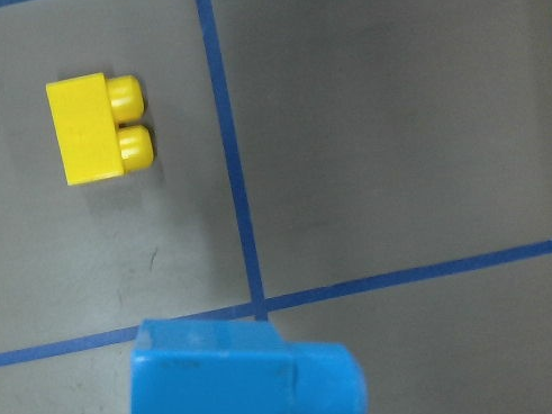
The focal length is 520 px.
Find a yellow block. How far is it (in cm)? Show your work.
Pixel: (91, 105)
Endpoints: (90, 76), (111, 177)
Size in pixels = sqrt((111 - 90)^2 + (177 - 76)^2) = 103 px
Real size ≈ 6.4 cm
Depth = focal length * real size / size in pixels = 520 * 6.4 / 103 = 32.3 cm
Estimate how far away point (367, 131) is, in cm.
36.4
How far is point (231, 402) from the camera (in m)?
0.119
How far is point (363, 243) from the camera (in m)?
0.377
